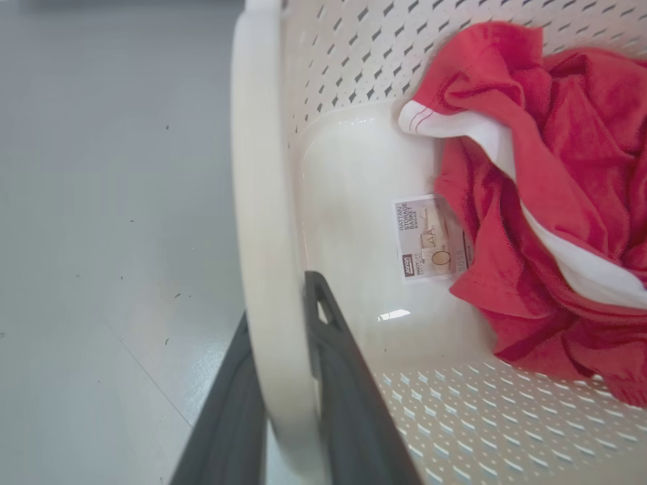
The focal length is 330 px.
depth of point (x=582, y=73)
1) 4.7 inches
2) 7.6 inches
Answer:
2
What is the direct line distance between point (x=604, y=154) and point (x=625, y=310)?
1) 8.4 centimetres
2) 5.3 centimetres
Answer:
1
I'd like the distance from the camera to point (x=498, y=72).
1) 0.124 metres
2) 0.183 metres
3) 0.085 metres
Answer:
2
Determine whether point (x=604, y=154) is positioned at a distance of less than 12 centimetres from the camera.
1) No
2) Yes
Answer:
1
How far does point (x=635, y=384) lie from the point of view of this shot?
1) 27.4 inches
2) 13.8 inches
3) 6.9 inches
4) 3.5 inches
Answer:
3
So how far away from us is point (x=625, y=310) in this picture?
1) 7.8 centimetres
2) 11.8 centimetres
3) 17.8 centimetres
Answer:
3
